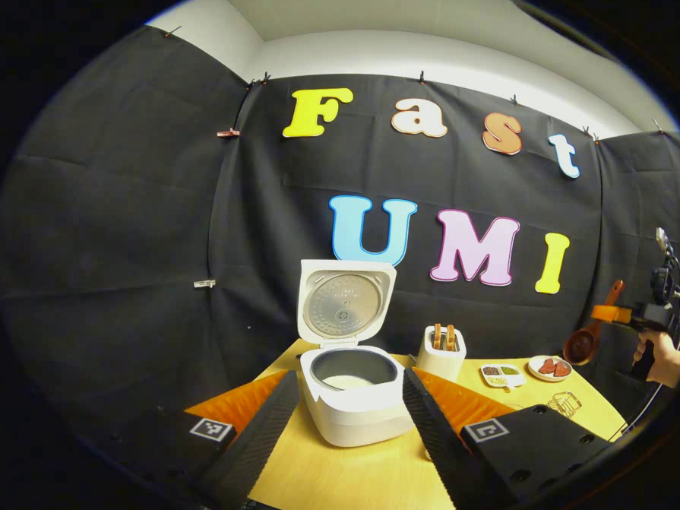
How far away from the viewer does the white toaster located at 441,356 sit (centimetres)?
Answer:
Approximately 55.8 cm.
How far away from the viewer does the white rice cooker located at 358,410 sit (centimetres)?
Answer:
Approximately 31.8 cm.
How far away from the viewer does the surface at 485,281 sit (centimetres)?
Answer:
Approximately 74.1 cm.
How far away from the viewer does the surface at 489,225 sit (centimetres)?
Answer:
Approximately 76.3 cm.
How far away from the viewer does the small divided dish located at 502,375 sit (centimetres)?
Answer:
Approximately 59.8 cm.
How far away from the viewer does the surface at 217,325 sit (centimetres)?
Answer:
Approximately 95.3 cm.
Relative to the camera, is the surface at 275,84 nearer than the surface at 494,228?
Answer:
Nope.
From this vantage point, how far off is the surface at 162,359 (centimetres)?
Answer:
Approximately 64.0 cm.
